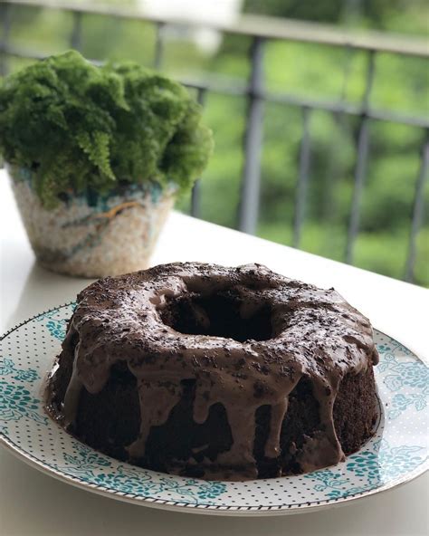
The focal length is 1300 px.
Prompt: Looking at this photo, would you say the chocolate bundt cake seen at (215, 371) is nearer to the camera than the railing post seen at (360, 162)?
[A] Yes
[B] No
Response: A

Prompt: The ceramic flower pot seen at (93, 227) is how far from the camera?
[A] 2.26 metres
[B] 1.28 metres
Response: B

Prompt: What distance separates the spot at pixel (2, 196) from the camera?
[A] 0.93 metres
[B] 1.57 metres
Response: B

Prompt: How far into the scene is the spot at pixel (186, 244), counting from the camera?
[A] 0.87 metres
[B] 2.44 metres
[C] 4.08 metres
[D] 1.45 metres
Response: D

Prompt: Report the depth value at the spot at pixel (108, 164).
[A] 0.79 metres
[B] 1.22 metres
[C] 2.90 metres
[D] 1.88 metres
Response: B

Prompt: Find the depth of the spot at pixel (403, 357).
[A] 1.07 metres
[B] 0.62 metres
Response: A

